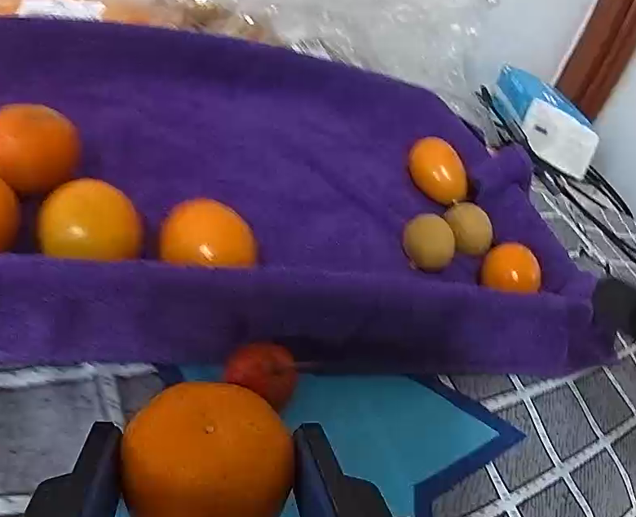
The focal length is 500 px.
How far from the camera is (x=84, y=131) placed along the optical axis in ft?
0.697

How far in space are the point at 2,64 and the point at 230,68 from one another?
0.442 feet

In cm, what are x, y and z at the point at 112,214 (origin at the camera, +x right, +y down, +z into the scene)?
(-6.3, -1.4, 14.5)

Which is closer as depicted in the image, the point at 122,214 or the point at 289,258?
the point at 122,214

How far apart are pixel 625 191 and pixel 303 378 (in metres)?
0.623

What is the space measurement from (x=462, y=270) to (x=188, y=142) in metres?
0.149

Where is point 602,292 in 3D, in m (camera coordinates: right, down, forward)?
(0.113, 0.010, 0.174)

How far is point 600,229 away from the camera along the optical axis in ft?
1.360

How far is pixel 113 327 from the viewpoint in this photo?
0.128 meters

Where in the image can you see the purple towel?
(133, 200)

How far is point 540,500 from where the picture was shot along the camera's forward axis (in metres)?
0.167

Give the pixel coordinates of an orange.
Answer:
[207,469]

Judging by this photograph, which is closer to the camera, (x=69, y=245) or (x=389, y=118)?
(x=69, y=245)

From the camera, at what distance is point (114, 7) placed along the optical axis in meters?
0.282

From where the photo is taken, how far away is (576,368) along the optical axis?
0.232 m

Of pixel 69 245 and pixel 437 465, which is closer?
pixel 69 245

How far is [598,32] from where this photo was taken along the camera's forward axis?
55.7cm

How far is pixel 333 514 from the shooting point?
8.1cm

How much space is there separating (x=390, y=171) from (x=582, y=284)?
0.127 meters
